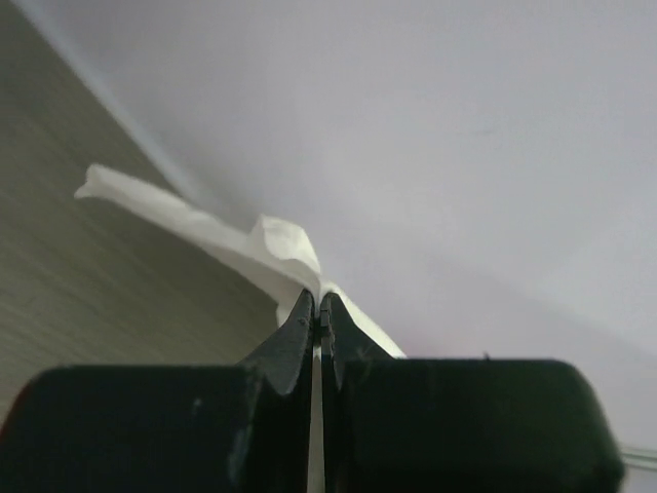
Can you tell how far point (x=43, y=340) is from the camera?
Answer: From where the picture was taken, point (x=43, y=340) is about 380 millimeters away.
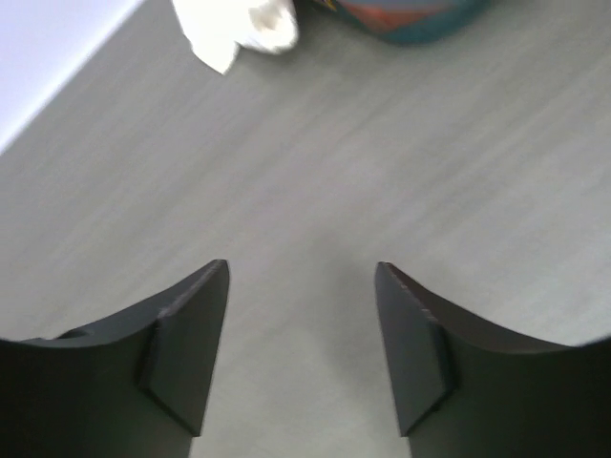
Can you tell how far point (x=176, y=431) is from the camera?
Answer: From where the picture was taken, point (x=176, y=431) is about 99 millimeters away.
